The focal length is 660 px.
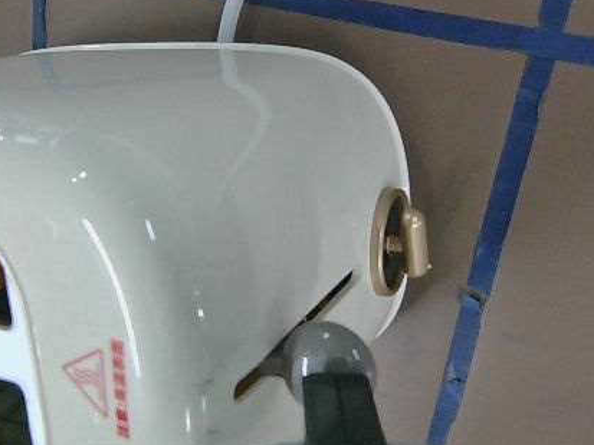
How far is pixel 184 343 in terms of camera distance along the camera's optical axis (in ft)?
0.484

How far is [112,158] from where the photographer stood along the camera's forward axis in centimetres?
15.0

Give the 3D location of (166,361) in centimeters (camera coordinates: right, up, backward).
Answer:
(-2.8, -3.0, -14.6)

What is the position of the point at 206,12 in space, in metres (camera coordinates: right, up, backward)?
(-0.041, 0.095, -0.294)

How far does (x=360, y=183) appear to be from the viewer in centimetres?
22.4

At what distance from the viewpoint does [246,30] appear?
28.8 cm

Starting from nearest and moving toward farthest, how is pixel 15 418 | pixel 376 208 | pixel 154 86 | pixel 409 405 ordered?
1. pixel 154 86
2. pixel 15 418
3. pixel 376 208
4. pixel 409 405

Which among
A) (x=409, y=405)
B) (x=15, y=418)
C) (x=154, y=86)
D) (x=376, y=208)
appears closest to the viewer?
(x=154, y=86)

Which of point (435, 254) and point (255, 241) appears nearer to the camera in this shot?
point (255, 241)

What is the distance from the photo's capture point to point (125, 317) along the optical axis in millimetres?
145

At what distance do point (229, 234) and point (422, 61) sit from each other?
0.136 metres

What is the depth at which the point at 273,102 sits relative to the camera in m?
0.201

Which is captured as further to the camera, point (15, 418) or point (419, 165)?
point (419, 165)

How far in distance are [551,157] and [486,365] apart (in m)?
0.095

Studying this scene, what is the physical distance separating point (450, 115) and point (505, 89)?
2.3 cm

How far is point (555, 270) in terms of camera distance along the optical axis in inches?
10.42

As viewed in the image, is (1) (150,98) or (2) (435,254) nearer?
(1) (150,98)

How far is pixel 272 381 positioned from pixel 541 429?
16.5cm

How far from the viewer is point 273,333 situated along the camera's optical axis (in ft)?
0.571

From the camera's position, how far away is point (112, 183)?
0.147 meters

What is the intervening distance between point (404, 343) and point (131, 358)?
0.585 feet

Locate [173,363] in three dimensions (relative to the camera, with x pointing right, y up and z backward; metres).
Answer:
(-0.027, -0.031, -0.147)

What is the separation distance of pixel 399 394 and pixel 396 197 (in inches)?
4.48
